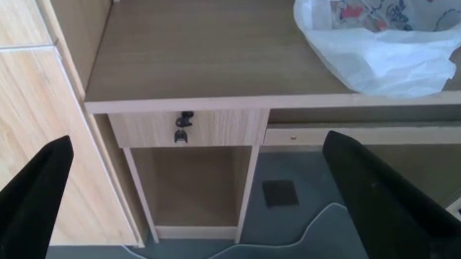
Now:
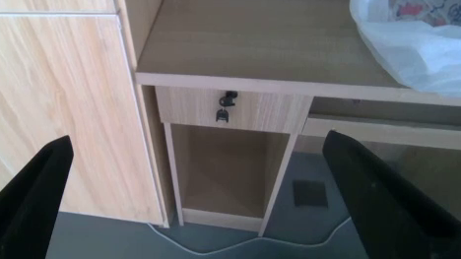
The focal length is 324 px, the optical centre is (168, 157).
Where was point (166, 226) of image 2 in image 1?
[141, 245]
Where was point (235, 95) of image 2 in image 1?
[191, 114]
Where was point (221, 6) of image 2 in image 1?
[167, 22]
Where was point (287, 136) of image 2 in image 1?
[249, 148]
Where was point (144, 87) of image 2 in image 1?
[96, 115]
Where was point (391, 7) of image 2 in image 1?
[334, 11]
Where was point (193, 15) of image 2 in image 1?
[140, 33]
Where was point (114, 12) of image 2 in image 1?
[51, 43]
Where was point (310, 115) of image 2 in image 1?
[270, 126]
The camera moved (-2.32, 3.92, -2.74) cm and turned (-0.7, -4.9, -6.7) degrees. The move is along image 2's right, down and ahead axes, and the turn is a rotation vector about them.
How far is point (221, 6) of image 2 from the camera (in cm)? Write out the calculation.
Same point in image 1: (167, 22)
Lens distortion: small
Without the rotation = (167, 22) rotated by (0.7, 4.9, 6.7) degrees = (211, 19)
Shift in y = 19 - 6 = 13 px
Pixels from centre = 19 - 157 = -138 px
Depth = (focal length * move down - pixels from centre * move ahead) / shift = (324 * 3.92 - (-138) * (-2.74)) / 13 = (1270.08 - 378.12) / 13 = 891.96 / 13 = 68.6 cm
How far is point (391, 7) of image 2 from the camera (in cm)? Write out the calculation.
Same point in image 1: (334, 11)
Lens distortion: small
Without the rotation = (334, 11) rotated by (0.7, 4.9, 6.7) degrees = (389, 22)
Shift in y = 22 - 7 = 15 px
Pixels from centre = 22 - 157 = -135 px
Depth = (focal length * move down - pixels from centre * move ahead) / shift = (324 * 3.92 - (-135) * (-2.74)) / 15 = (1270.08 - 369.9) / 15 = 900.18 / 15 = 60.0 cm
